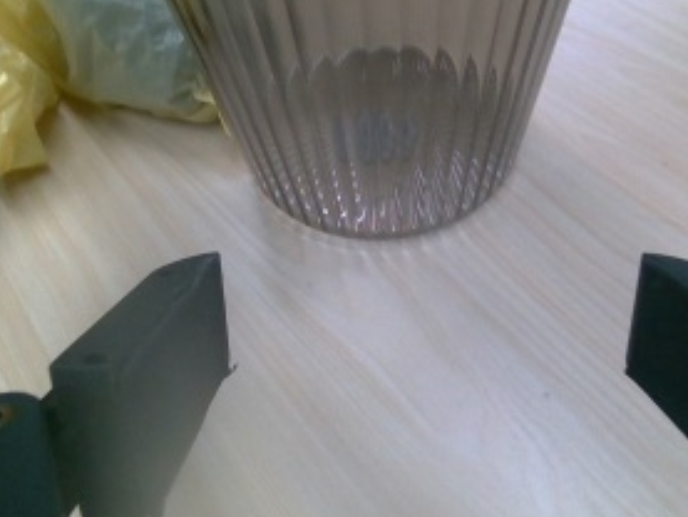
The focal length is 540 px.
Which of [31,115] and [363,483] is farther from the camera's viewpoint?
[31,115]

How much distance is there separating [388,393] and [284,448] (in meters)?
0.053

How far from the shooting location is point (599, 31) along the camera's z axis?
37.2cm

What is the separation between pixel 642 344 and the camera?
0.314ft

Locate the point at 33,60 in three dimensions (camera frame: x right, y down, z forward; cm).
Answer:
(-19.3, -12.3, 34.5)

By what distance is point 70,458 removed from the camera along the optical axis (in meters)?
0.071

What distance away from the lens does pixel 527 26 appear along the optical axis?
0.642 feet

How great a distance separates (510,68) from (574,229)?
0.384ft

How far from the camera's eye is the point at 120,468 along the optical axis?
71 mm

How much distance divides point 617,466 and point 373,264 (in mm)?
148

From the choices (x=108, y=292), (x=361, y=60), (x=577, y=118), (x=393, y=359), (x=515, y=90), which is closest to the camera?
(x=361, y=60)

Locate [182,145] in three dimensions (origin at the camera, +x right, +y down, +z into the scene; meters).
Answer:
(-0.103, -0.073, 0.354)

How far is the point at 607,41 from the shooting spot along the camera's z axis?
0.366 m

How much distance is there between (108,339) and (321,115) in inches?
6.35

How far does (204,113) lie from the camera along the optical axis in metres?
0.338

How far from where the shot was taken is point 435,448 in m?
0.239

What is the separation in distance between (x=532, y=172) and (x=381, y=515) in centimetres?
20.4

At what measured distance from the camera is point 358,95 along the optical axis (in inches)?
8.09

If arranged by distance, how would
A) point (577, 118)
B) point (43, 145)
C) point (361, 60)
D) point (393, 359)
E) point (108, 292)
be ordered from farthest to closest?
point (43, 145)
point (577, 118)
point (108, 292)
point (393, 359)
point (361, 60)

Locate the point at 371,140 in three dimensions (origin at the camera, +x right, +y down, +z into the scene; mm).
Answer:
(12, -50, 228)

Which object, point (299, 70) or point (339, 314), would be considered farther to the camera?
point (339, 314)

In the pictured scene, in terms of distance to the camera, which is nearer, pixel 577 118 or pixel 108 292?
pixel 108 292

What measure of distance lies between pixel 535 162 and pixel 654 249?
0.083 m
